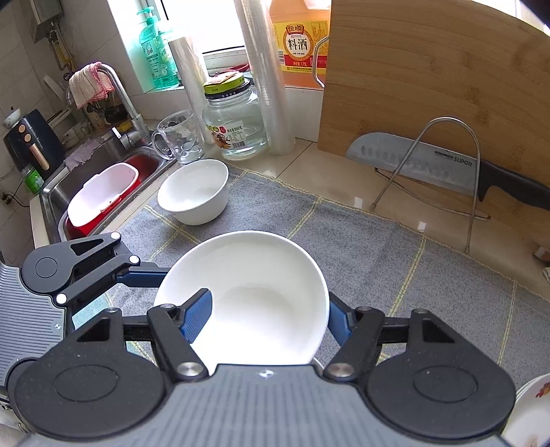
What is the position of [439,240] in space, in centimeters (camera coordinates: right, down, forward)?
(21.6, 0.6, 26.5)

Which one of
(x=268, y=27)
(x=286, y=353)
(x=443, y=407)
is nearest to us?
(x=443, y=407)

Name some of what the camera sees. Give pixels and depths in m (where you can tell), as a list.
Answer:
- wire stand (419, 162)
- glass jar (234, 120)
- glass mug (179, 141)
- sink (86, 166): 0.789 m

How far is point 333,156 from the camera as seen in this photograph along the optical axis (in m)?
0.410

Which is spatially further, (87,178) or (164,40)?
(87,178)

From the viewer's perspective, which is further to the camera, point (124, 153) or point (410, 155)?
point (124, 153)

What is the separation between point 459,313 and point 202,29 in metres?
0.841

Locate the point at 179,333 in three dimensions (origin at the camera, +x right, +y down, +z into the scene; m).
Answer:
(-0.028, 0.031, 0.074)

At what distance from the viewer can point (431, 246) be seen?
10.40 inches

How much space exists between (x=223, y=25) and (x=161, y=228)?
0.558 m

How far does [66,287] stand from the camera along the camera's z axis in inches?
4.95

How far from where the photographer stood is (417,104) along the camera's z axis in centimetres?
22.2

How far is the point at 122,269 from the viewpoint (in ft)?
0.516

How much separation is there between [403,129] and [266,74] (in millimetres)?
215

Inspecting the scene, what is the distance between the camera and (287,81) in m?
0.388

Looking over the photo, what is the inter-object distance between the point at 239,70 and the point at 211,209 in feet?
1.219

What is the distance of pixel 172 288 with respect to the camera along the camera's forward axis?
148mm

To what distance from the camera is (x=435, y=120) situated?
197 millimetres
